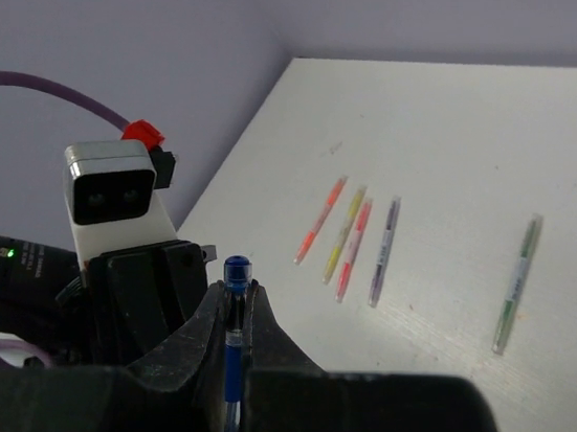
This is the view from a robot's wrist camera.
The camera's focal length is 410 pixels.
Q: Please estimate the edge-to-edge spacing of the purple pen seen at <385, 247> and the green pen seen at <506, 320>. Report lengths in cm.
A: Around 13.3 cm.
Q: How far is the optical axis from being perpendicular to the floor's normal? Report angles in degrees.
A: Around 44°.
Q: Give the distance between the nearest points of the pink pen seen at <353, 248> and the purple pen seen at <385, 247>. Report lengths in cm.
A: Around 2.9 cm.
